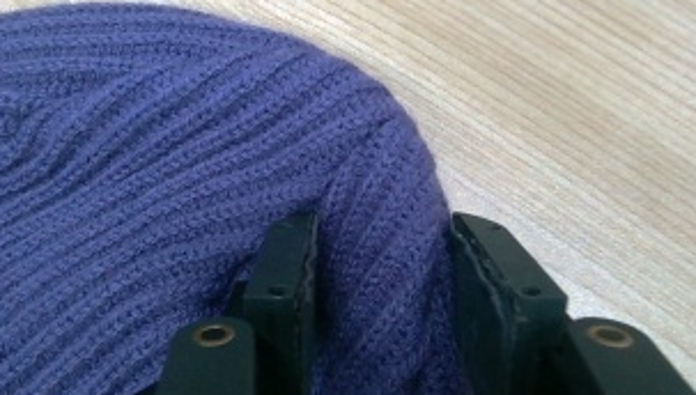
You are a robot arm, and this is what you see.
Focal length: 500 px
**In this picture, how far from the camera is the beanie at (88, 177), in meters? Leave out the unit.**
0.101

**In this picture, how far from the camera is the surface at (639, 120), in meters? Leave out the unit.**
0.125

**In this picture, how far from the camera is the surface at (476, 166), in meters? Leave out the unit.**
0.123

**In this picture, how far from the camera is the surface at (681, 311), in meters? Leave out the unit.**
0.114

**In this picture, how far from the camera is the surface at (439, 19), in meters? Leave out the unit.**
0.132

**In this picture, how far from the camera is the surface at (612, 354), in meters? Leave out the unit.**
0.062

